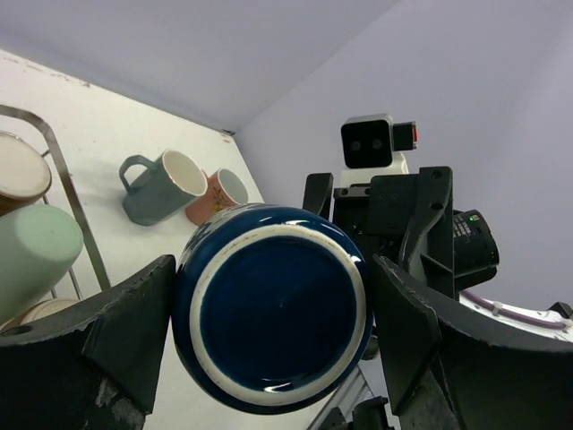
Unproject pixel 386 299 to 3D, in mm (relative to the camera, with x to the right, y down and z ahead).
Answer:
(33, 29, 124)

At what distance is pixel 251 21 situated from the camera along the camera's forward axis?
70.7cm

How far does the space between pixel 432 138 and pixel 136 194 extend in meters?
0.669

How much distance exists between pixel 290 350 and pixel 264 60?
2.694ft

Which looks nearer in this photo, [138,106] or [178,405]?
[178,405]

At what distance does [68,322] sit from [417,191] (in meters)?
0.217

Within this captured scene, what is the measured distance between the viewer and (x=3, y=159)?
11.56 inches

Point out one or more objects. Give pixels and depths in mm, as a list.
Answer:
- pale green tumbler (36, 260): 256 mm

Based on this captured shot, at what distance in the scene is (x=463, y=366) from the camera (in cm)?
7.5

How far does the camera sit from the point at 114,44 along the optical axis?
0.605m

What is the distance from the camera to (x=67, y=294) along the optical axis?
1.279 feet

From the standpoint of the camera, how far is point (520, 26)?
0.754 metres

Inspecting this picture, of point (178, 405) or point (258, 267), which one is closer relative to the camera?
point (258, 267)

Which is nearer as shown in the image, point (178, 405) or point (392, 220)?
point (392, 220)

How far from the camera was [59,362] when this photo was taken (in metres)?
0.073

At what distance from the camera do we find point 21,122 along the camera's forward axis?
46.2cm

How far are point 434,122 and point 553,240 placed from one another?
36.1 cm

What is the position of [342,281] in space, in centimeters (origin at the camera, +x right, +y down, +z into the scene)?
(1.9, 2.5, 13.5)
